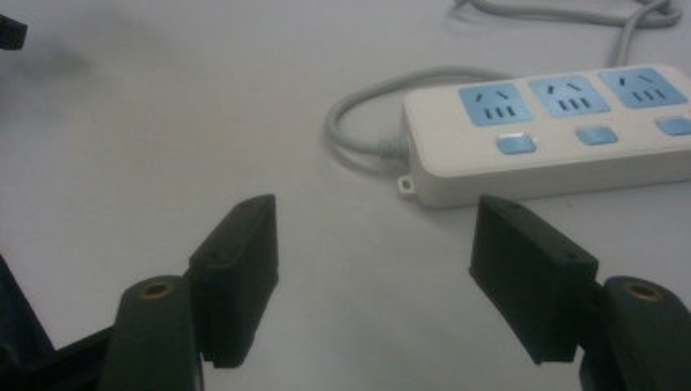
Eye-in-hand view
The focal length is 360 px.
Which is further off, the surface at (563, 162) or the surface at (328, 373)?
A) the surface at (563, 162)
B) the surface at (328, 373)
A
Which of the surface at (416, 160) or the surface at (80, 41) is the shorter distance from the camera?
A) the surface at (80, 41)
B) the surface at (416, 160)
B
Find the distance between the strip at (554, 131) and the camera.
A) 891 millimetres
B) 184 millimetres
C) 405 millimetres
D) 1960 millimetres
B
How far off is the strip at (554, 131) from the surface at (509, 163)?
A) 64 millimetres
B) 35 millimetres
B
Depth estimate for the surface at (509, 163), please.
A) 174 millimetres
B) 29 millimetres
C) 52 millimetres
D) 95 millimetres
A
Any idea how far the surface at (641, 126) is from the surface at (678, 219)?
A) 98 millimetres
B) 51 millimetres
B
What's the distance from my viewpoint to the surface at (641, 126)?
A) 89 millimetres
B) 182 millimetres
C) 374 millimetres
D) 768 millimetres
B
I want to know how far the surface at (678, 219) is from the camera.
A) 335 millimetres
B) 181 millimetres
B
